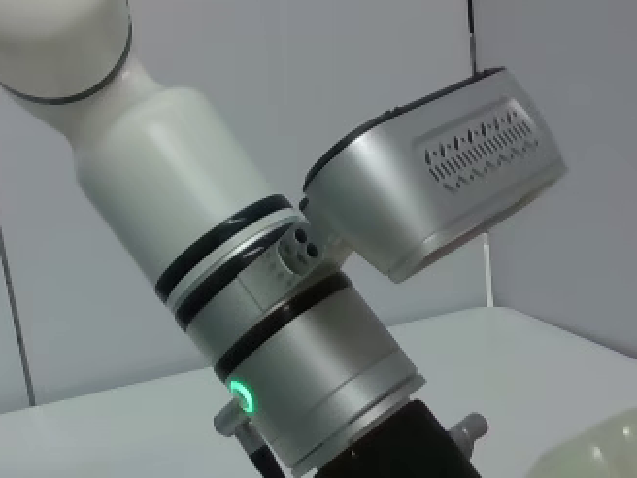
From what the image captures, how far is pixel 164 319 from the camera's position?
0.924m

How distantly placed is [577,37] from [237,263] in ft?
1.782

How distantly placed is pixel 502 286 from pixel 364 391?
66.3cm

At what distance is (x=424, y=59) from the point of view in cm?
96.5

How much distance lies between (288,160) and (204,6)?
0.135 m

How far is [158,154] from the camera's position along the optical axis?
1.291 ft

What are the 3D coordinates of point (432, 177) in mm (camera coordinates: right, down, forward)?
(34, -18, 359)

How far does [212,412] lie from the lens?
2.749 ft

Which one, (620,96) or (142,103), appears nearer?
(142,103)

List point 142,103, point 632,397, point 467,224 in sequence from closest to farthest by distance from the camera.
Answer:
point 467,224 < point 142,103 < point 632,397

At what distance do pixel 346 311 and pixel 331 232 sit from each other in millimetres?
27

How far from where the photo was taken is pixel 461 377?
85.7 centimetres

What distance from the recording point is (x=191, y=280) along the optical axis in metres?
0.385

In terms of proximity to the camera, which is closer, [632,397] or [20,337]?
[632,397]

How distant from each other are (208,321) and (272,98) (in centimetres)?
55.4

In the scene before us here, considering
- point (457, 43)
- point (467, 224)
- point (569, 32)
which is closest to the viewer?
point (467, 224)

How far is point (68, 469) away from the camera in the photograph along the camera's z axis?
76.4cm

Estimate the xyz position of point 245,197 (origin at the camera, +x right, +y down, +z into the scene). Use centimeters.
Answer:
(-2.4, -1.4, 39.3)

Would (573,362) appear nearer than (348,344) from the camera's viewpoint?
No

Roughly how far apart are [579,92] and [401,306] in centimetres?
23.8

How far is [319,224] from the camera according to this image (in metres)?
0.376

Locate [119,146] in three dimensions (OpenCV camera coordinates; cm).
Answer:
(-6.7, -3.1, 39.6)

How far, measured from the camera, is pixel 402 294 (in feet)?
3.280
